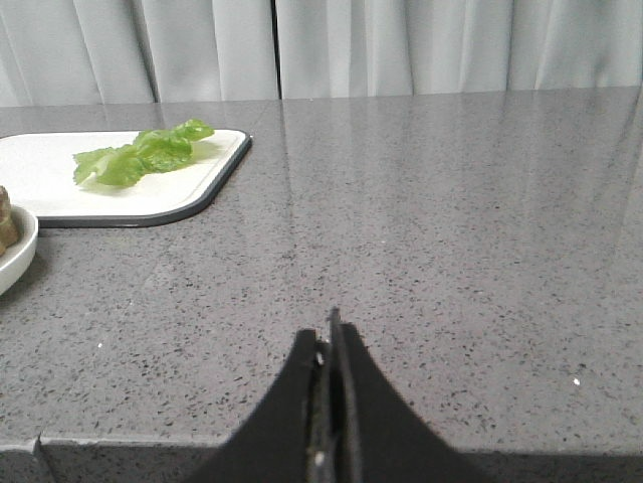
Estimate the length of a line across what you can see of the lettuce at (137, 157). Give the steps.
Real size ~ 13.4 cm
Endpoints: (75, 179), (213, 132)
Apparent size = sqrt((213 - 75)**2 + (179 - 132)**2) = 146 px
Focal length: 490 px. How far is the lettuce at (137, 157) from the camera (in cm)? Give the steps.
Distance = focal length * real size / apparent size = 490 * 13.4 / 146 = 45.0 cm
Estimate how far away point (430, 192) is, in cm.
41.0
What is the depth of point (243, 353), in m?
0.24
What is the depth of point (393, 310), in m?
0.27
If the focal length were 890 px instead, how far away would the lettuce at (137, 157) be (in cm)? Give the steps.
Distance = focal length * real size / apparent size = 890 * 13.4 / 146 = 81.7 cm
